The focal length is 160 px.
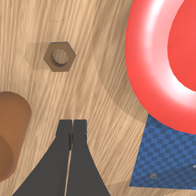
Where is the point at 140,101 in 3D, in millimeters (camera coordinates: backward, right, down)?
(-205, 52, 4)

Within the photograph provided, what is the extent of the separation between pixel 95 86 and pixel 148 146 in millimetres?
136

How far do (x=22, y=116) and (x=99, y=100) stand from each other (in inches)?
3.99

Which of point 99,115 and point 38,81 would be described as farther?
point 99,115

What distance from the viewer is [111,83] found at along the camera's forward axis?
21.7 cm

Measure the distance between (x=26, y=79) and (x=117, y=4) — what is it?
0.14 meters

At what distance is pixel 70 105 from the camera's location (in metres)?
0.23

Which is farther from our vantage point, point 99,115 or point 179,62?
point 99,115

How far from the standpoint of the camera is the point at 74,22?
18.3cm

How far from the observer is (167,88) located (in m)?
0.21

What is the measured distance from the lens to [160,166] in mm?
286

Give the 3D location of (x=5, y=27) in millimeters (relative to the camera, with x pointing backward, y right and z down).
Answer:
(-181, -107, -81)

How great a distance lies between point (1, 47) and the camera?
189 millimetres

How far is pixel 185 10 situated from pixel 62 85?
0.543 feet

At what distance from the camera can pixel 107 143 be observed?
259mm

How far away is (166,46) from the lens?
197mm
